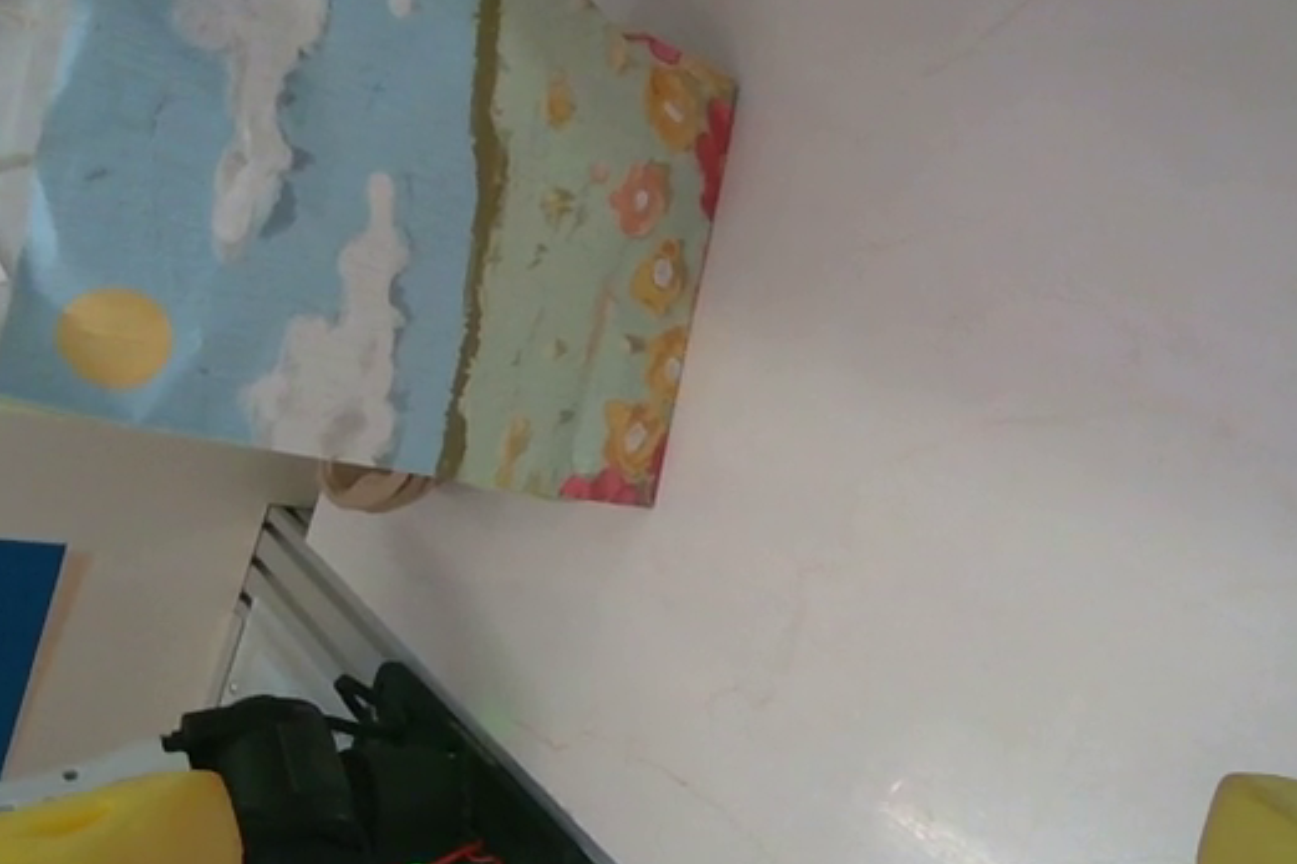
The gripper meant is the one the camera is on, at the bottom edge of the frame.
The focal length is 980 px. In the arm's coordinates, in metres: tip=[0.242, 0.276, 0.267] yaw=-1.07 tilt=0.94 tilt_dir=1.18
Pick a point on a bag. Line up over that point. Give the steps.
Bag: pixel (319, 180)
Spot straight below the gripper: (1281, 733)
Error right in the image ≈ -0.213 m
Error up in the image ≈ 0.167 m
Image right, in the arm's axes = (cos(yaw), sin(yaw)) = (cos(-1.07), sin(-1.07)) = (0.480, -0.877)
Image up, in the arm's axes = (-sin(yaw), cos(yaw)) = (0.877, 0.480)
Move = error right * image right + error up * image up = -0.213 * (0.480, -0.877) + 0.167 * (0.877, 0.480) = (0.044, 0.267) m
New position = tip + move = (0.242, 0.276) + (0.044, 0.267) = (0.286, 0.543) m
Length of the move = sqrt(0.044^2 + 0.267^2) = 0.271 m
Lined up already (within 0.02 m)? 0.271 >= 0.02, so no
